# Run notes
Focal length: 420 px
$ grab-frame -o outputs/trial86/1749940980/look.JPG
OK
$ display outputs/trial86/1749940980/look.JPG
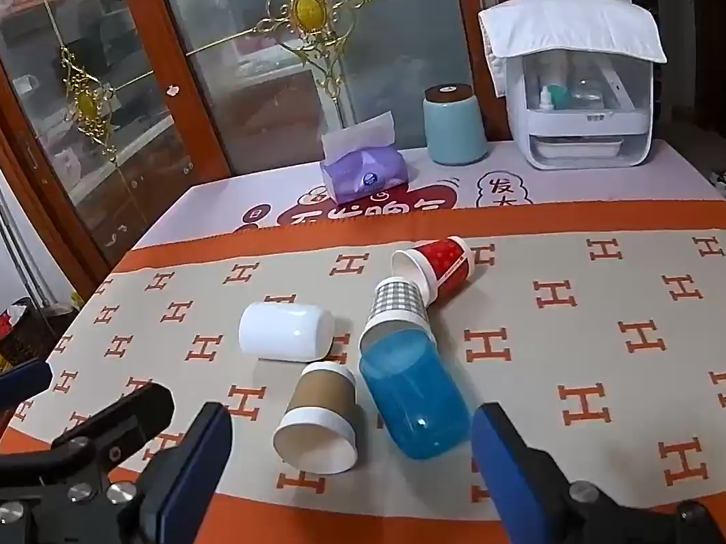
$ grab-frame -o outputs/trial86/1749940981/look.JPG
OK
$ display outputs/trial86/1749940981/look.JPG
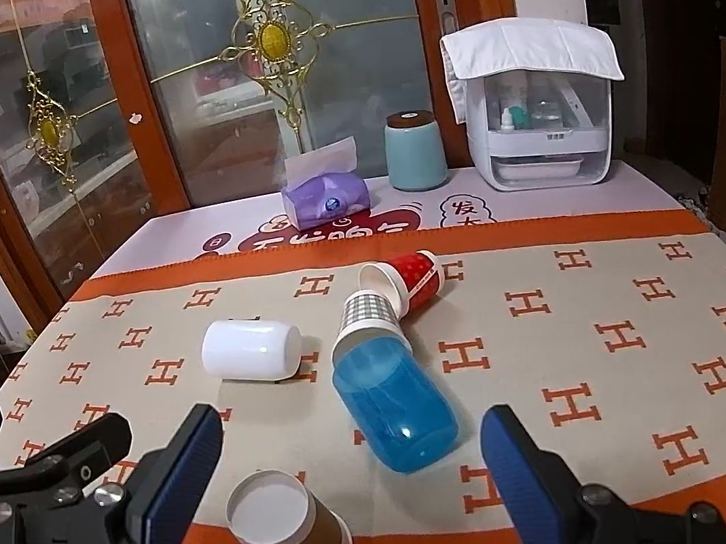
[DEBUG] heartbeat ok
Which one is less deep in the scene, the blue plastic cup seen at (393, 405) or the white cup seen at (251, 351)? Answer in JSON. {"result": "blue plastic cup"}
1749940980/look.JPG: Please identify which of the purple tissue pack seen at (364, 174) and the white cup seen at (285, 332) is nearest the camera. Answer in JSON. {"result": "white cup"}
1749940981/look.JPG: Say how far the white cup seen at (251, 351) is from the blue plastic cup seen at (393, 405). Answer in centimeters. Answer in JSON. {"result_cm": 16}
